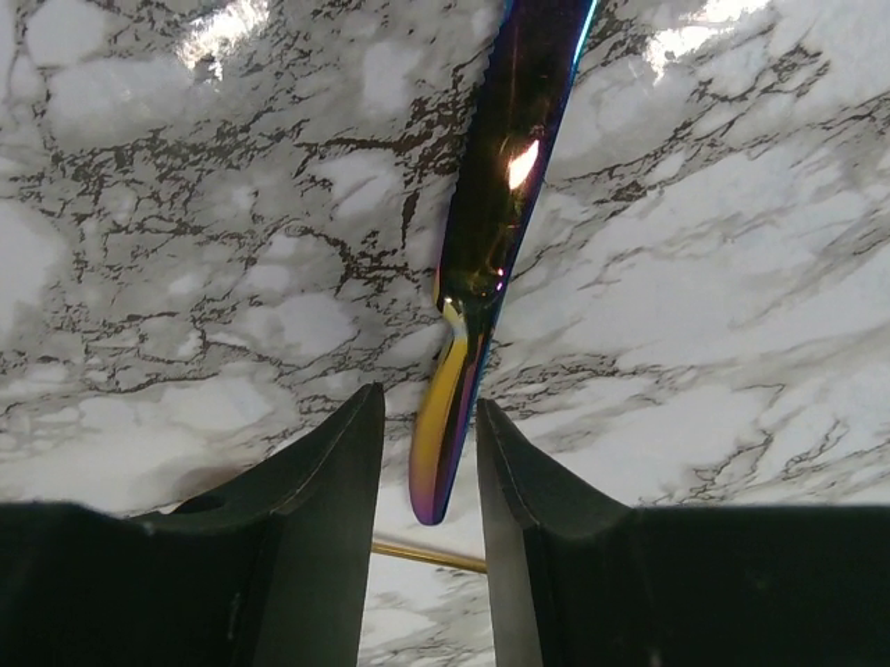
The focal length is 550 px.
Measured along the approach axis, the fingertips are short of the iridescent purple-rainbow utensil located at [533, 63] by 3.2 centimeters.
The iridescent purple-rainbow utensil located at [533, 63] lies to the gripper's right.
